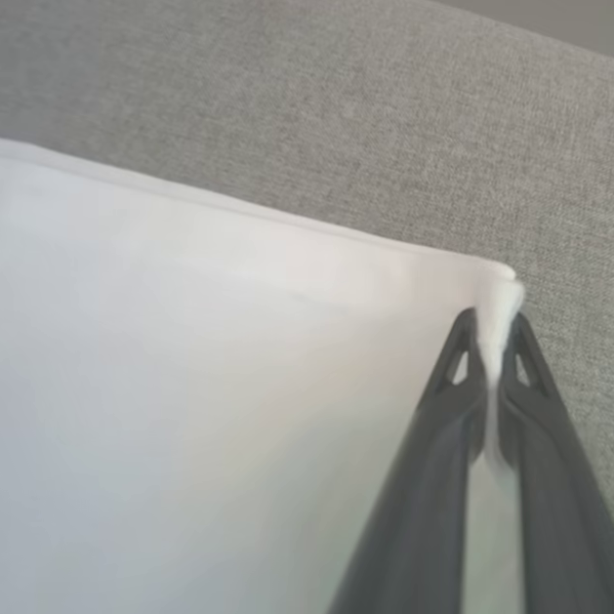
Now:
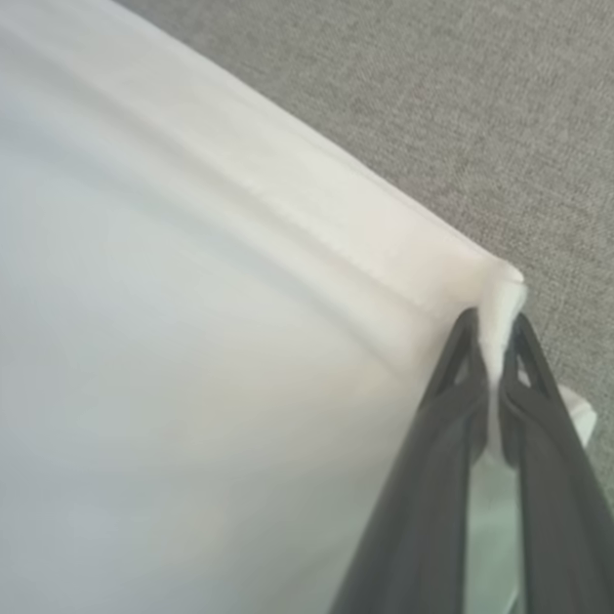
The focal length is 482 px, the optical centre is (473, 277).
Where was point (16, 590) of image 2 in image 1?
out of view
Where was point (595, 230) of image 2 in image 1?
[572, 351]
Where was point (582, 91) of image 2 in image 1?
[542, 215]
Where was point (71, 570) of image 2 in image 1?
out of view
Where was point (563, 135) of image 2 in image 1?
[531, 263]
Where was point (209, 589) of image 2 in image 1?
out of view
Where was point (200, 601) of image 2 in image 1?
out of view
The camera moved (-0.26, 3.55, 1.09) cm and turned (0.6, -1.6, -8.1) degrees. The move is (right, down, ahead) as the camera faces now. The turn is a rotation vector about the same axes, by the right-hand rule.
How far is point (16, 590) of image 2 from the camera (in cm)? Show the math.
Same point in image 1: out of view, so can't triangulate
Depth by eye ~ 8.9 cm
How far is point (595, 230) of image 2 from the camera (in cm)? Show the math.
Same point in image 1: (572, 351)
Lens distortion: small
Without the rotation = (572, 351) rotated by (-0.6, 1.6, 8.1) degrees = (574, 371)
Shift in y = 371 - 230 = 141 px
Pixels from centre = 371 - 277 = 94 px
Depth = (focal length * move down - pixels from centre * move ahead) / shift = (482 * 3.55 - 94 * 1.09) / 141 = (1711.1 - 102.46) / 141 = 1608.64 / 141 = 11.4 cm
